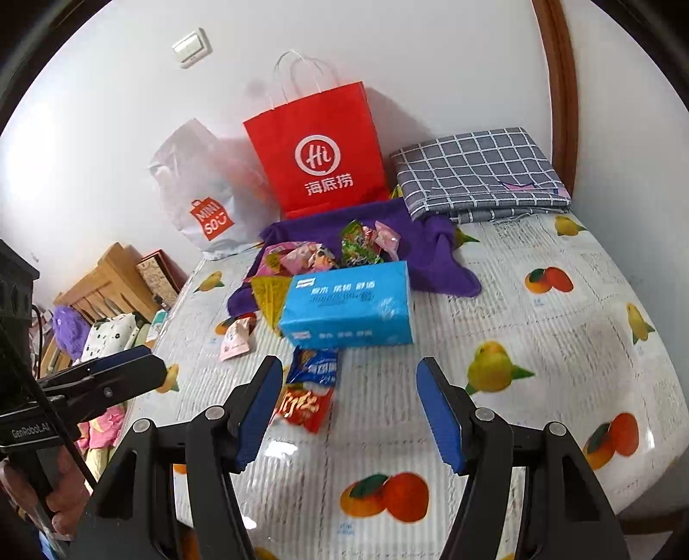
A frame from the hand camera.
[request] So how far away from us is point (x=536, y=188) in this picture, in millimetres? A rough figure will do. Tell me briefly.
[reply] The camera is separated from point (x=536, y=188) by 386 mm.
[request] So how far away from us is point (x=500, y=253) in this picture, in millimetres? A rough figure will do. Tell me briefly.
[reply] The camera is separated from point (x=500, y=253) by 362 mm.
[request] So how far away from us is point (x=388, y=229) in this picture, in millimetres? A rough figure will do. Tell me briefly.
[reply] The camera is separated from point (x=388, y=229) by 414 mm.
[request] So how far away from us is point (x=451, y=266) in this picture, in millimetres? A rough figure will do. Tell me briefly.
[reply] The camera is separated from point (x=451, y=266) by 326 mm.
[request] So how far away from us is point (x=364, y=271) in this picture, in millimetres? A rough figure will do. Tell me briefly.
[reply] The camera is separated from point (x=364, y=271) by 326 mm.
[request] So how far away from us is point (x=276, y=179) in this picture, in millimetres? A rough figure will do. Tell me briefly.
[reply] The camera is separated from point (x=276, y=179) by 484 mm.
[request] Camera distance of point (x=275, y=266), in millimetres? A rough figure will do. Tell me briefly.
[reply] The camera depth at point (x=275, y=266) is 384 mm.
